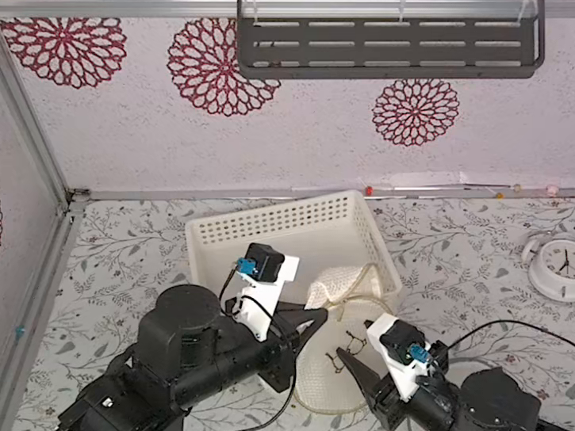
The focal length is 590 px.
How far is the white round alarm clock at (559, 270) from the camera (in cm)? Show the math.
Opposite edges: (559, 238), (559, 302)
Physical size ~ 12.1 cm
Apparent size = 302 - 238 = 64 px
Distance from the camera = focal length * physical size / apparent size = 590 * 12.1 / 64 = 111.5 cm
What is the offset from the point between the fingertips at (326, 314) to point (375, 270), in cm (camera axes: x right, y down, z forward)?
6.2, -4.9, 5.1
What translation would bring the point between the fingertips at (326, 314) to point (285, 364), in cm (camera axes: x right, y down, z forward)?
-4.2, 4.0, -9.1
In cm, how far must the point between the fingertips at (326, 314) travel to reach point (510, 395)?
22.9
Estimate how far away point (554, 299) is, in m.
1.058
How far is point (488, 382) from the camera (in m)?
0.533
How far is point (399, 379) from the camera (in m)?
0.593
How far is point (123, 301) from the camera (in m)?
1.067
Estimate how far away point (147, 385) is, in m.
0.536
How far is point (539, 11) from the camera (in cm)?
92.1
